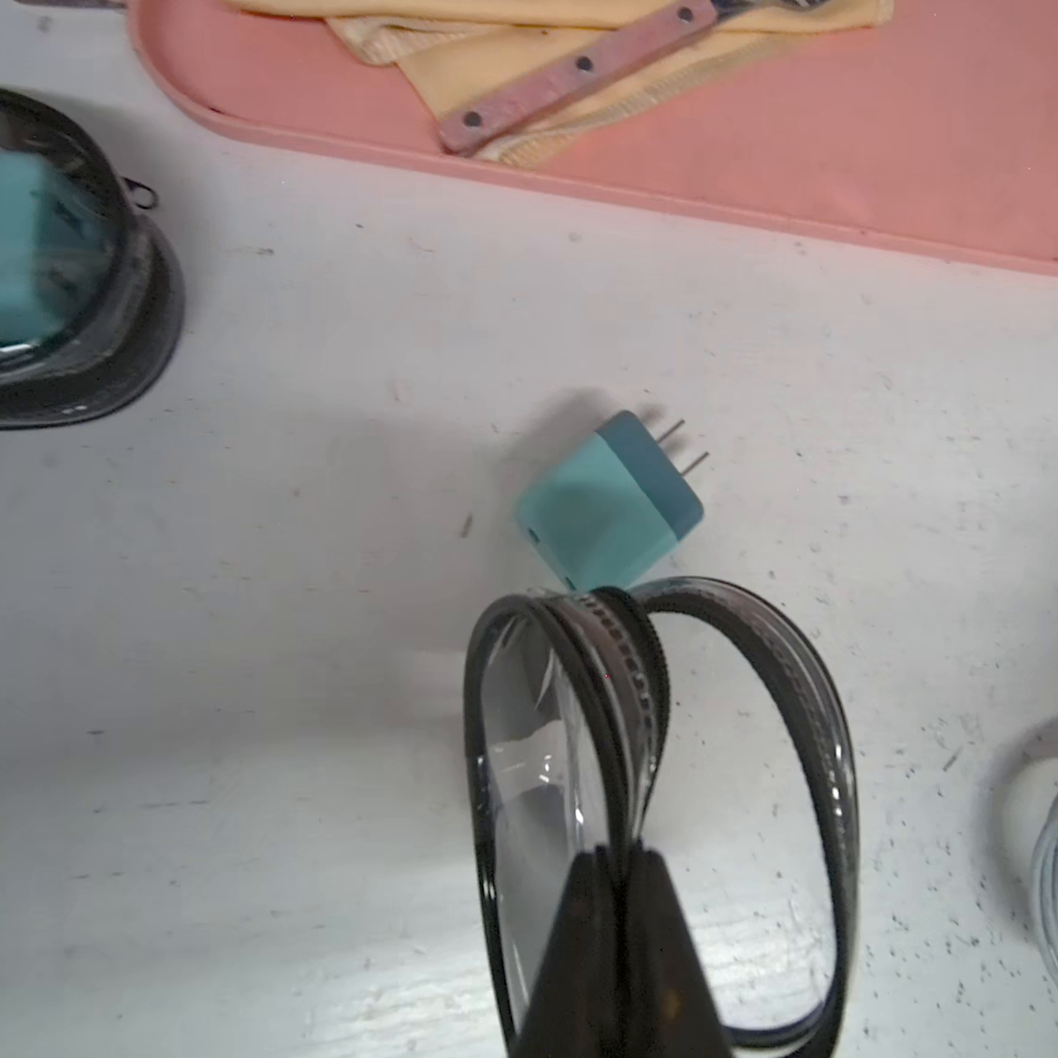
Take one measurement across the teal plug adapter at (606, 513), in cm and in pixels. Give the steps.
True span ≈ 4.8 cm
Opposite edges: (548, 563), (670, 459)
Span in pixels = sqrt((670 - 548)^2 + (563 - 459)^2) = 160 px
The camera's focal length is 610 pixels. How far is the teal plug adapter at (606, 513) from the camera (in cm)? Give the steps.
Depth = focal length * true span / span in pixels = 610 * 4.8 / 160 = 18.3 cm
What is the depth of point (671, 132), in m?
0.234
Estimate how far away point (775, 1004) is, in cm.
19.5
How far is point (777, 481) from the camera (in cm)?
22.4
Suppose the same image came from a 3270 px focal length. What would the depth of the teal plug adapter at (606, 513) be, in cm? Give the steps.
Depth = focal length * true span / span in pixels = 3270 * 4.8 / 160 = 98.1 cm
